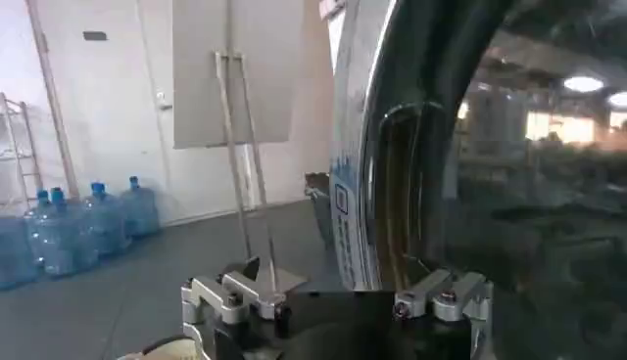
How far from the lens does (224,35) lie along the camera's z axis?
44.41 inches

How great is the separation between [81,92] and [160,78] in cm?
51.3

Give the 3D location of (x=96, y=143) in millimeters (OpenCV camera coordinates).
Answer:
(-1533, -299, 2230)

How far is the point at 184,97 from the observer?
109.0 cm

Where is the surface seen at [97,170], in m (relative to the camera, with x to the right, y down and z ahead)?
(-1.524, -0.108, 2.229)

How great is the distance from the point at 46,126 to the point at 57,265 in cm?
101.1

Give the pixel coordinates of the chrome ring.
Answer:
[368, 176]

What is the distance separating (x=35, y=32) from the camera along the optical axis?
2091 millimetres

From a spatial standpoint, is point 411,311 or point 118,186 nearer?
point 411,311

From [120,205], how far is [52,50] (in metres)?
1.17

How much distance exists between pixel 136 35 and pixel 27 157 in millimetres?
1097

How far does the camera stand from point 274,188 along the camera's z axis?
2679mm

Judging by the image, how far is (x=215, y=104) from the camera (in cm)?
115.0

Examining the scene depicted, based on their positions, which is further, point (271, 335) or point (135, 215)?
point (135, 215)

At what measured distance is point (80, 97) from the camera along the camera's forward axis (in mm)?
2199

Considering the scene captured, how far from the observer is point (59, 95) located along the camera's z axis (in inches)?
84.63

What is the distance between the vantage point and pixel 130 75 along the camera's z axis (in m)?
2.33

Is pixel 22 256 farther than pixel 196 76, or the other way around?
pixel 22 256
